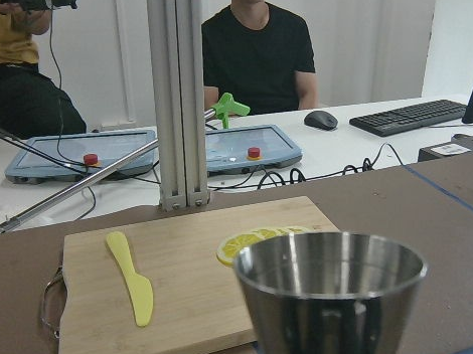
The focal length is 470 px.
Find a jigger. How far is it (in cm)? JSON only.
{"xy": [320, 285], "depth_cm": 14.7}
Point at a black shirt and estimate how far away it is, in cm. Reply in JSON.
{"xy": [251, 63], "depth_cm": 170.1}
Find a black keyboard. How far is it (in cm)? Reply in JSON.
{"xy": [398, 121], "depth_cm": 138.4}
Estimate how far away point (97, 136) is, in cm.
116.4
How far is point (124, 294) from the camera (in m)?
0.479
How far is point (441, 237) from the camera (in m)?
0.634
